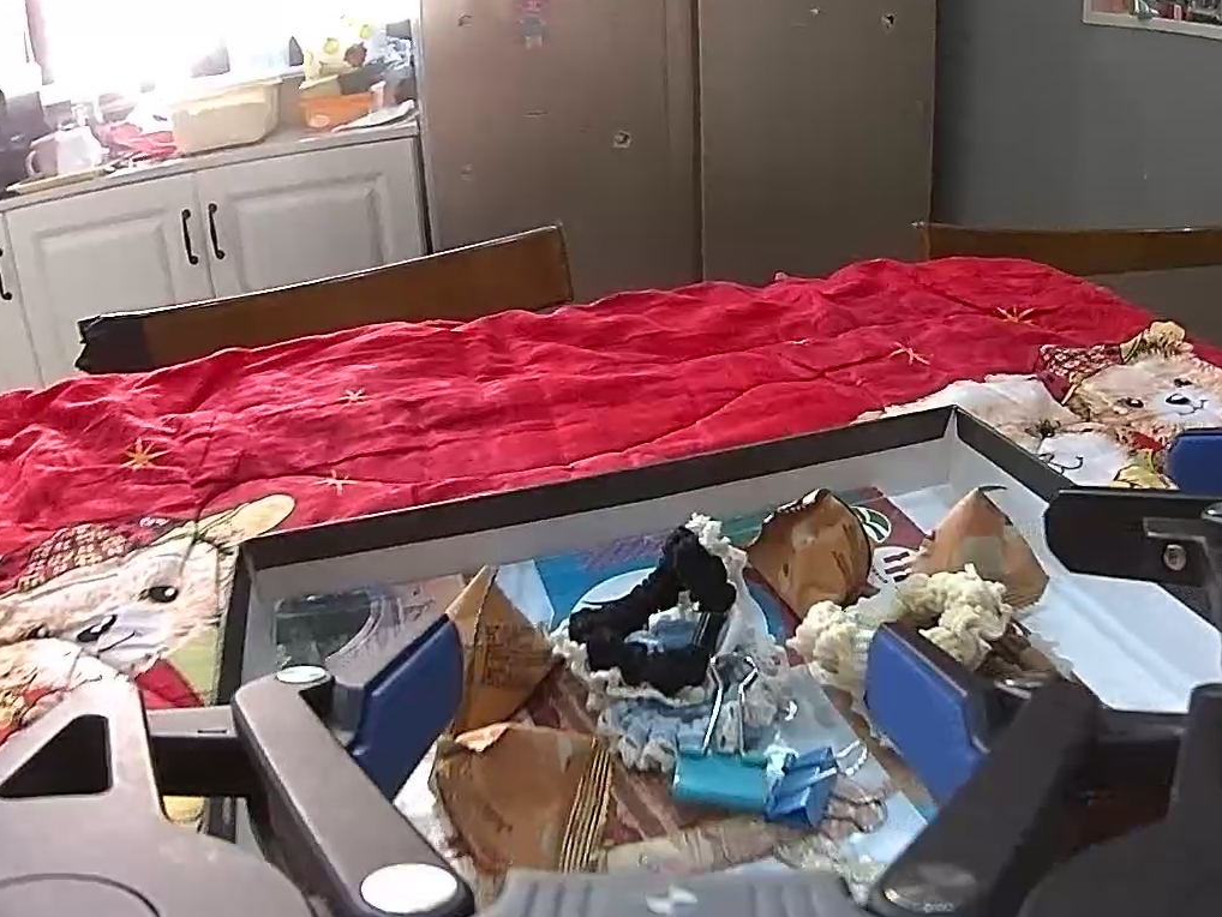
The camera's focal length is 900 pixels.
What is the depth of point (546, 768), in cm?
21.6
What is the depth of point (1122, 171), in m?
1.21
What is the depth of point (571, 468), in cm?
43.2
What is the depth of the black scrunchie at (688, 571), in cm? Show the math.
True size ≈ 4.7 cm
Edges: (612, 668), (727, 575)
Size in the image = sqrt((727 - 612)^2 + (668 - 575)^2) = 148 px
Depth = focal length * true size / size in the image = 900 * 4.7 / 148 = 28.6 cm
